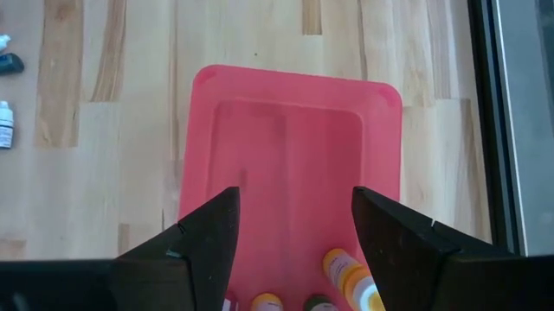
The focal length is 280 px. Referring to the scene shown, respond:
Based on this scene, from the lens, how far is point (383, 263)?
0.293 ft

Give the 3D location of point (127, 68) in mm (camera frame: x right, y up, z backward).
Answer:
(-161, 95, -304)

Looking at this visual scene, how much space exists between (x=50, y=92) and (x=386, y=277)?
0.358 meters

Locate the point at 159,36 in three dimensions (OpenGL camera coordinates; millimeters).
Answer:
(-129, 133, -310)

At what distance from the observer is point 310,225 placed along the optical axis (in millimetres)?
301

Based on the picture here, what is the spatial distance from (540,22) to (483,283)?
0.446 metres

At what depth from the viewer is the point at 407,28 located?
0.335 meters

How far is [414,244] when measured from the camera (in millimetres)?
73

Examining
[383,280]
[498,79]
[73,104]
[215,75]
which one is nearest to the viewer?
[383,280]

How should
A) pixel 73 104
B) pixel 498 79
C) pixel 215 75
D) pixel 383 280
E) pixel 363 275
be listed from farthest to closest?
1. pixel 498 79
2. pixel 73 104
3. pixel 215 75
4. pixel 363 275
5. pixel 383 280

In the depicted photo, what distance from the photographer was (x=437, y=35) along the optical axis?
1.107 feet

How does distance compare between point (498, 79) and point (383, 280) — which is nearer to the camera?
point (383, 280)

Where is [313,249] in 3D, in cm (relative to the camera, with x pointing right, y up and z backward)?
(4.0, -9.9, -29.9)

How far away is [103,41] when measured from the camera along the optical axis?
305 millimetres

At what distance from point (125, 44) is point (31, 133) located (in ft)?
0.439

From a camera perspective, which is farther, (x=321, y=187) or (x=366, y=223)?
(x=321, y=187)

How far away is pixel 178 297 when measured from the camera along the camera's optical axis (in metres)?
0.052

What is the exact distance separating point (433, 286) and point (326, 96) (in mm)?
269

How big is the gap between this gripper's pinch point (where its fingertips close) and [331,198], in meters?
0.205

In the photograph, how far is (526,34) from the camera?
33.6cm

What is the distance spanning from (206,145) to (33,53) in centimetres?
20.9

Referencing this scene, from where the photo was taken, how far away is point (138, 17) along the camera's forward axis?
1.019 ft

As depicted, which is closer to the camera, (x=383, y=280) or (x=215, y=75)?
(x=383, y=280)

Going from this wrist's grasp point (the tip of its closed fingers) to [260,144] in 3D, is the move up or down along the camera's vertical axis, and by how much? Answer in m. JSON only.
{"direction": "up", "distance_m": 0.031}

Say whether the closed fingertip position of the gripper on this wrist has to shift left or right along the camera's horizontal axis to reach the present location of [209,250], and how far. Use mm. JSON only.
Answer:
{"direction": "left", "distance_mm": 27}

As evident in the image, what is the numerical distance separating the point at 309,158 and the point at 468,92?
0.210 meters

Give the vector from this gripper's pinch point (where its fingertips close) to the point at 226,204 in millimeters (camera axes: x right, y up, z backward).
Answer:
(-26, 3, 20)
